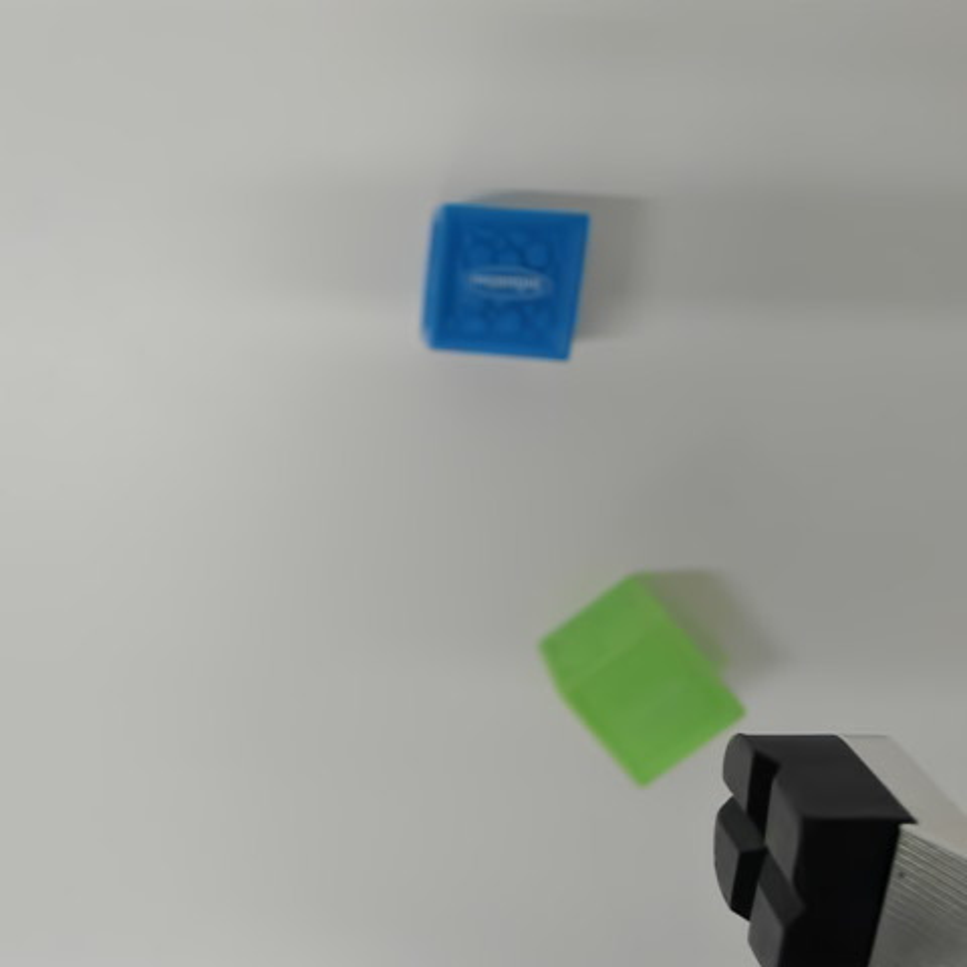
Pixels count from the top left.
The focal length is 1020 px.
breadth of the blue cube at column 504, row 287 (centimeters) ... 5.6
